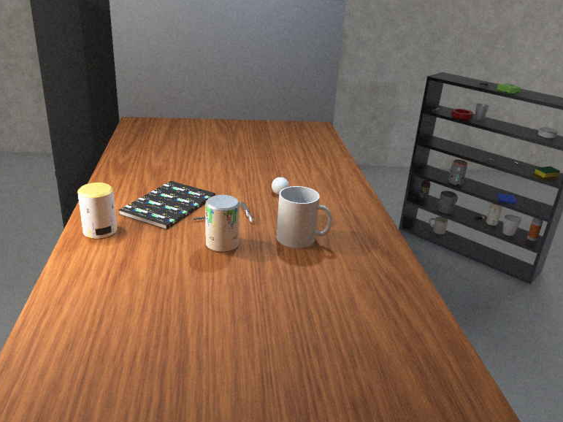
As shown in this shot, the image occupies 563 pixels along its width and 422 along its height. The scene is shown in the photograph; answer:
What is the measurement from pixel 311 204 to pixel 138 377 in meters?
0.522

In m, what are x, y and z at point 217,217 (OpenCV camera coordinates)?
(-0.135, 0.015, 1.115)

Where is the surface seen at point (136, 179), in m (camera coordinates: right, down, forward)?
(-0.410, -0.090, 1.476)

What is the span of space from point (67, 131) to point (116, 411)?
148.2 centimetres

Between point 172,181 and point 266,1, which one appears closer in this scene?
point 172,181

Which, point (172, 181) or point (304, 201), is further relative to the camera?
point (172, 181)

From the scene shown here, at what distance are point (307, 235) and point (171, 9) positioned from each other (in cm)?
107.8

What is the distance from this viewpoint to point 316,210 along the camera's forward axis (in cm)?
117.7

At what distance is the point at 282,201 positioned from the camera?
45.73 inches

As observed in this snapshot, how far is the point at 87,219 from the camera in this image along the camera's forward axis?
1.151 metres

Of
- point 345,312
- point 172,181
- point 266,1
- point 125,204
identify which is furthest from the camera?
point 266,1

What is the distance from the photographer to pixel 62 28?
6.089ft

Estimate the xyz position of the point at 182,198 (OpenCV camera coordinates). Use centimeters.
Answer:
(-25.6, -3.3, 135.9)

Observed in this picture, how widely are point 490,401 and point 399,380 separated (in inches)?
5.58

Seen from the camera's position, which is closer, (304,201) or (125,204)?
(304,201)

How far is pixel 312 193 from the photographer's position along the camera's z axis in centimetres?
121.3

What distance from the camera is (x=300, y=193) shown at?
1229 mm

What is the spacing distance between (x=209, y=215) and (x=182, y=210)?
0.650 feet

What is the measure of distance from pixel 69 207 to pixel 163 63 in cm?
69.5

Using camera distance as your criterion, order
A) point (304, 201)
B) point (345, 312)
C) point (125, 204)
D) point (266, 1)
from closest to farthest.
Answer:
point (345, 312)
point (304, 201)
point (125, 204)
point (266, 1)

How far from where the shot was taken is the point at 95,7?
199.5 cm

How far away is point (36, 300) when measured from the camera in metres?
0.971

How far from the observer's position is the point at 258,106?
2.010 meters
